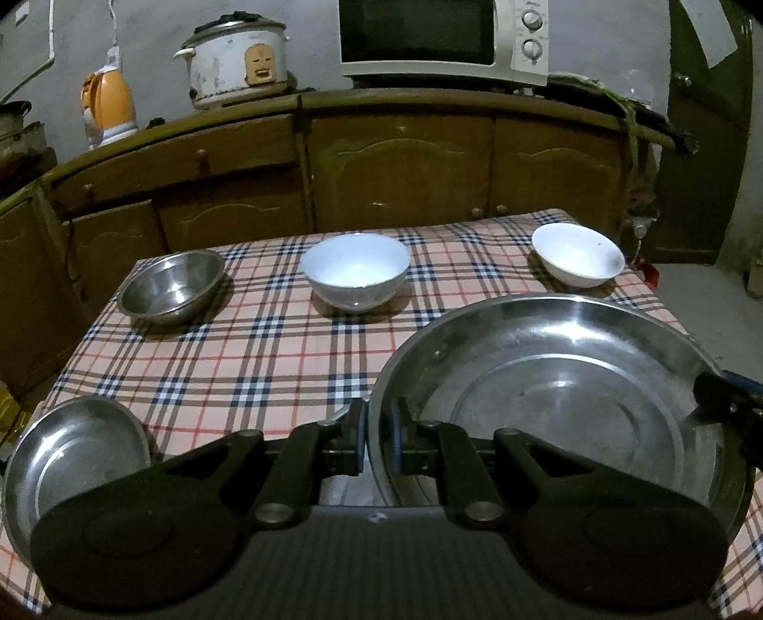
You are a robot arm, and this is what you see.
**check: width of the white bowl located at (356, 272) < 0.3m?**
Yes

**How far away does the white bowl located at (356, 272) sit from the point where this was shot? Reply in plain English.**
Relative to the camera, the white bowl located at (356, 272) sits at a depth of 0.461m.

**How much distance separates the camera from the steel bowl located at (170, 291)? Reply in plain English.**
The range from the camera to the steel bowl located at (170, 291) is 0.468m.

